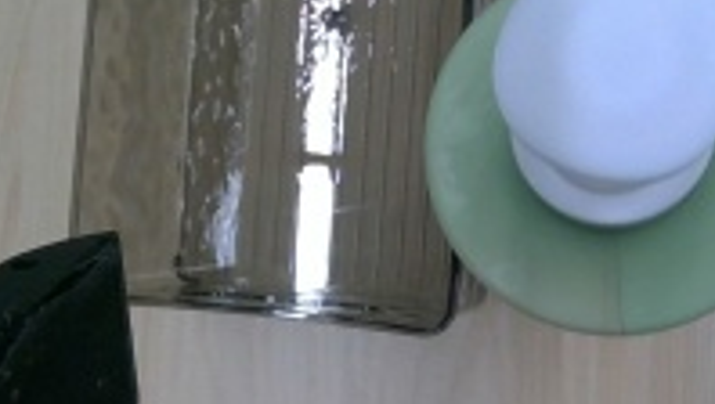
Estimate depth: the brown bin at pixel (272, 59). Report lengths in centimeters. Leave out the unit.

38.1

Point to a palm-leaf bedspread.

no palm-leaf bedspread visible

